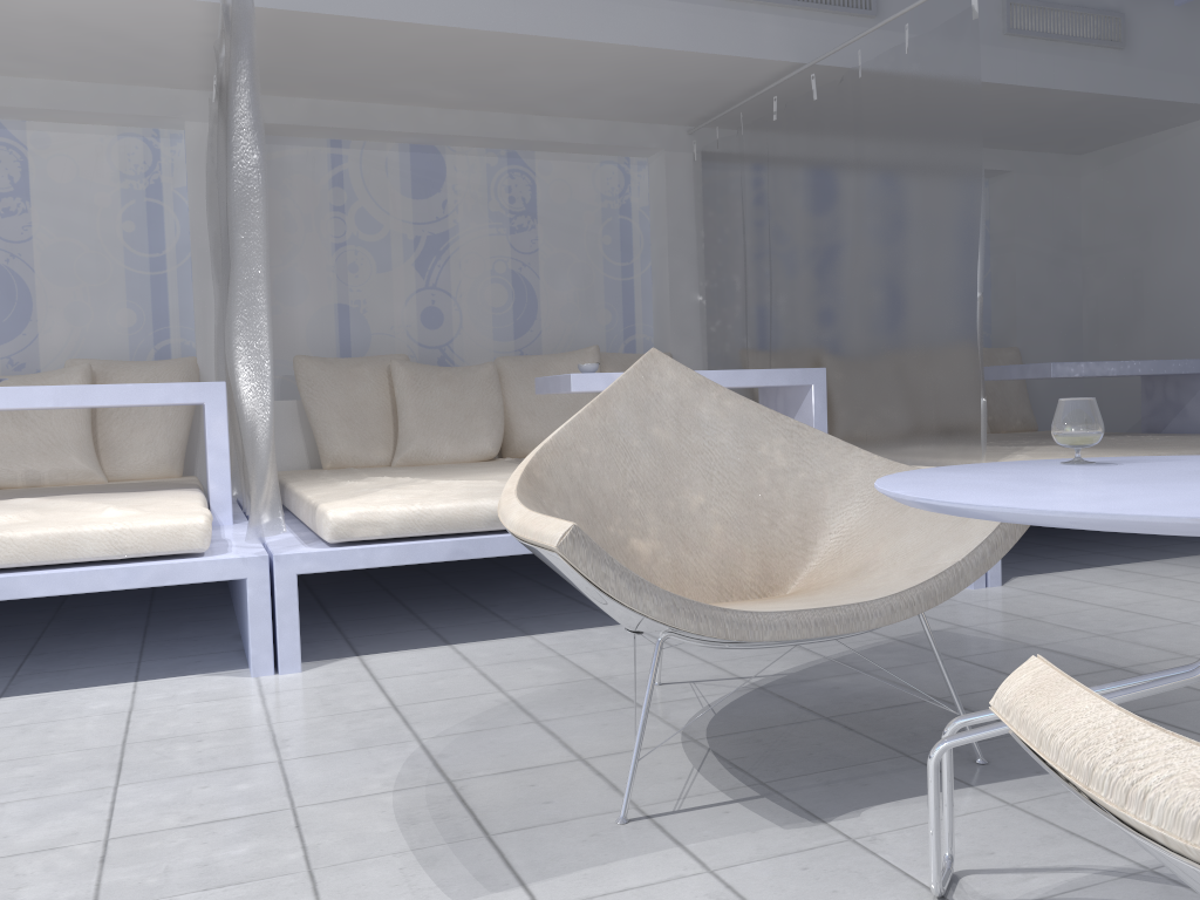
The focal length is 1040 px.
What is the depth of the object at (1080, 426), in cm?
145.0
